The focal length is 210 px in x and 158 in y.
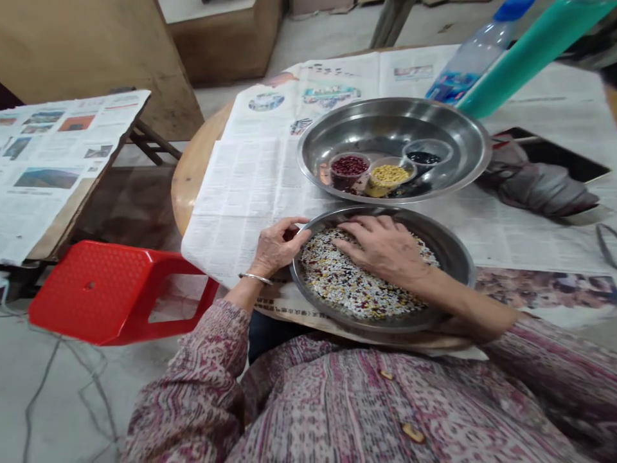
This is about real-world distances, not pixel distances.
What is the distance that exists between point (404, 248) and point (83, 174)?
0.898m

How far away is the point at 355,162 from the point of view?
1.245 feet

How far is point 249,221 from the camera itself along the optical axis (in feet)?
1.306

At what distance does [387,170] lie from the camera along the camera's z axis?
0.388 metres

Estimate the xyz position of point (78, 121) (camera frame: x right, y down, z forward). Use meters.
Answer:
(-0.867, -0.570, 0.602)

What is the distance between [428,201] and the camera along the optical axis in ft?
1.405

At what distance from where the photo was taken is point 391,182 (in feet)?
1.228

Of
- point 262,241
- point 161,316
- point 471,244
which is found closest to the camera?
point 262,241

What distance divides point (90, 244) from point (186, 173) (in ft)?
1.260

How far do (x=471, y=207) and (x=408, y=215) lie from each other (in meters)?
0.121

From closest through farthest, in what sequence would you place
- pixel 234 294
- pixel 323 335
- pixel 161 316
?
pixel 234 294 → pixel 323 335 → pixel 161 316

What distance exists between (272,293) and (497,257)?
1.172 feet

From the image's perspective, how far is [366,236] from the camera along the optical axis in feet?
1.054

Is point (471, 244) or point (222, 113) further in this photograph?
point (222, 113)

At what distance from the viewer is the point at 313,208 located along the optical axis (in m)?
0.415

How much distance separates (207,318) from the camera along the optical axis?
0.813ft

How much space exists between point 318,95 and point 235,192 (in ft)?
1.281

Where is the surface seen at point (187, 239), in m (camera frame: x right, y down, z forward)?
(-0.247, 0.021, 0.376)

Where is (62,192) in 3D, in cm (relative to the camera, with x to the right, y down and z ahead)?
(-76.1, -16.9, 47.2)

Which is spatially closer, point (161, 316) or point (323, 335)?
point (323, 335)

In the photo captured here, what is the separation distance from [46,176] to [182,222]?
631 mm

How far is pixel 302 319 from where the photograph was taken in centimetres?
32.9
